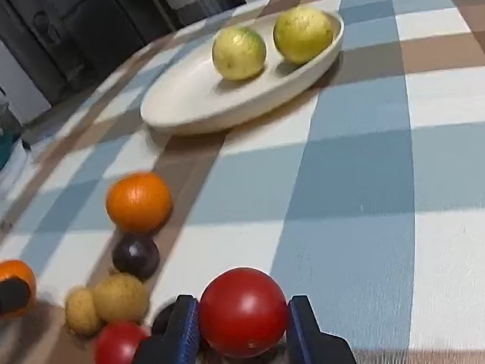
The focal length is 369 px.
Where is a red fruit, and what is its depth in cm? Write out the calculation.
Position in the image: (244, 312)
Opposite edges: (243, 267), (243, 358)
Apparent size = 358 − 267 = 91 px
Physical size ≈ 3.1 cm
Distance from the camera = focal length × physical size ÷ apparent size = 369 × 3.1 ÷ 91 = 12.6 cm
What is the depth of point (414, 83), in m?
0.217
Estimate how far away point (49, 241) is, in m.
0.293
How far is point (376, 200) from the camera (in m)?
0.169
